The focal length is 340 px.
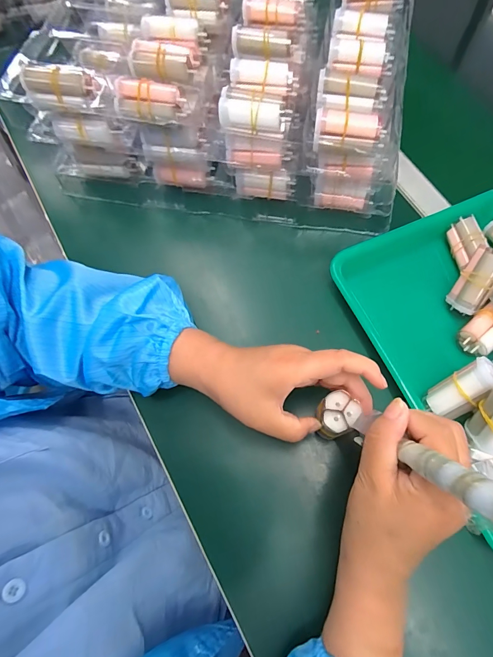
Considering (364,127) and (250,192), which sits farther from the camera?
(250,192)

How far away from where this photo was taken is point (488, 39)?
50.61 inches

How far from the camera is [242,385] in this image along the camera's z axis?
27.1 centimetres

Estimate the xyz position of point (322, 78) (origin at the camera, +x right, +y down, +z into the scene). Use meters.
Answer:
(0.083, -0.254, 0.375)

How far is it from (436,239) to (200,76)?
32.5cm

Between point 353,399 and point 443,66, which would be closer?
point 353,399

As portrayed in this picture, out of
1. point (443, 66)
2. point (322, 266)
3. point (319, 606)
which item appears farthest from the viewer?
point (443, 66)

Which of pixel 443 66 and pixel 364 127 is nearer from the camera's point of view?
pixel 364 127

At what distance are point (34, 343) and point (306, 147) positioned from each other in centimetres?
31.9

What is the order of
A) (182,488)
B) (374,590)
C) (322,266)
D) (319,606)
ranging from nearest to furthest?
(374,590) < (319,606) < (182,488) < (322,266)

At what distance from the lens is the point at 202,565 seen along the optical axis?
342 millimetres

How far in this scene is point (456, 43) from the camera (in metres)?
1.277

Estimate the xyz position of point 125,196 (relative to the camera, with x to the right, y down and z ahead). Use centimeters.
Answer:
(-14.5, -15.9, 47.0)

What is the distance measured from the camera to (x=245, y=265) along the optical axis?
0.447 metres

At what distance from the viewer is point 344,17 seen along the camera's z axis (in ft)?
1.375

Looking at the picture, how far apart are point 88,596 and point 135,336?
18.5cm

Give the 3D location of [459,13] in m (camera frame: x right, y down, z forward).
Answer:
(0.700, -1.008, 1.137)

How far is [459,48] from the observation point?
1.307 meters

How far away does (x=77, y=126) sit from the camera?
0.430 meters

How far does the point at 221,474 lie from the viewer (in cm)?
33.2

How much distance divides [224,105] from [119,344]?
0.254 m

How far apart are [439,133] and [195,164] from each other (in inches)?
65.54

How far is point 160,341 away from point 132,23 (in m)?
0.431
